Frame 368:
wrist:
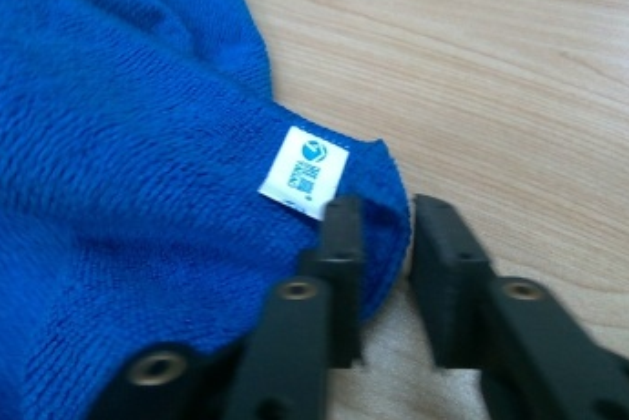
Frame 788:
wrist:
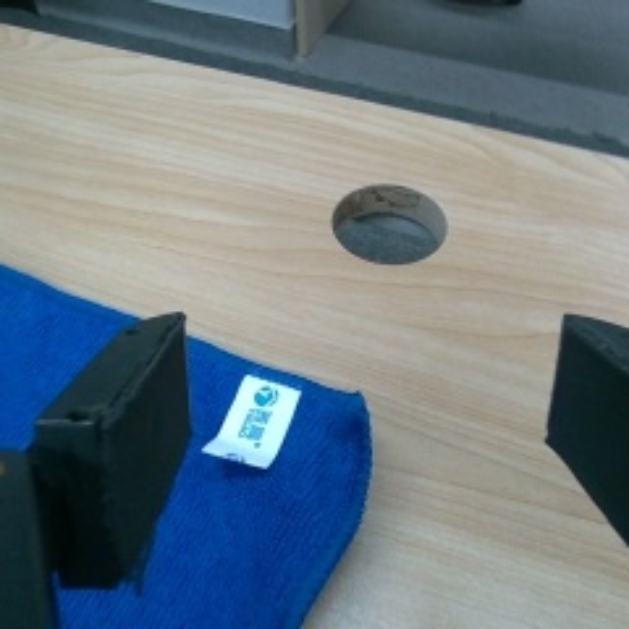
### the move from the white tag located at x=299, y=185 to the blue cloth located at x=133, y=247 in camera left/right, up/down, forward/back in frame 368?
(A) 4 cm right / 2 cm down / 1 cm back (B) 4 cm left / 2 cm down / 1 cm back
B

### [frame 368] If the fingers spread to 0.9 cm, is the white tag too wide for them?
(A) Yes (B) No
A

